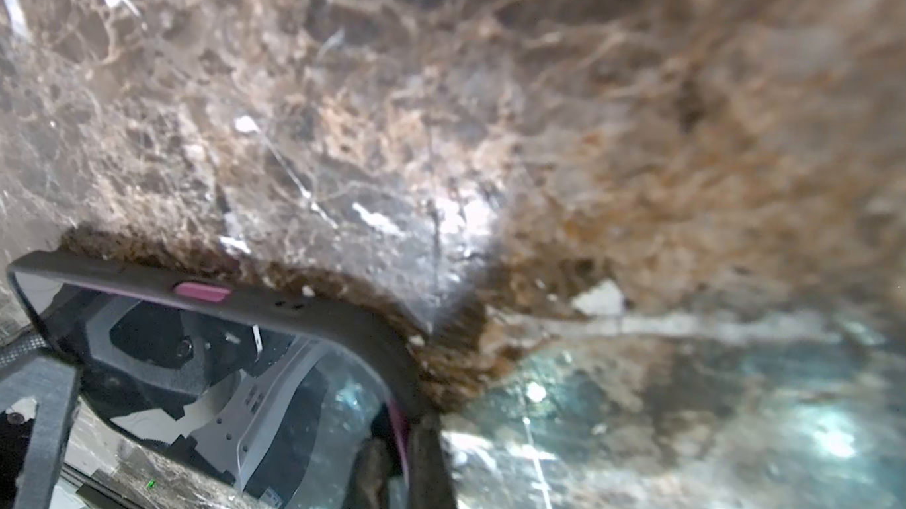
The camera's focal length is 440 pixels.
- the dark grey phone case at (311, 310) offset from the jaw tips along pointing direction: 12 mm
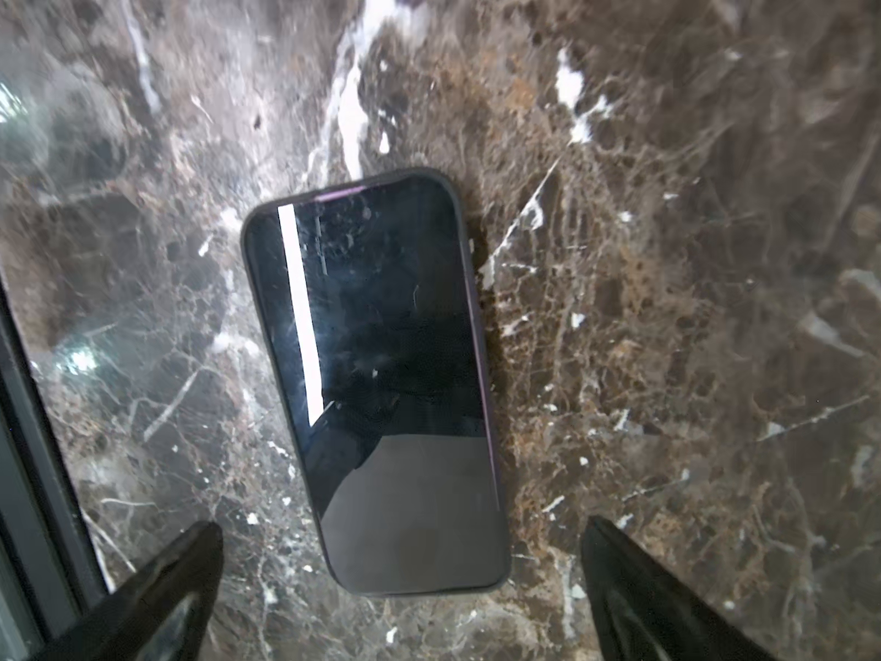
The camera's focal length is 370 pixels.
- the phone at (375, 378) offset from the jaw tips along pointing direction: 53 mm
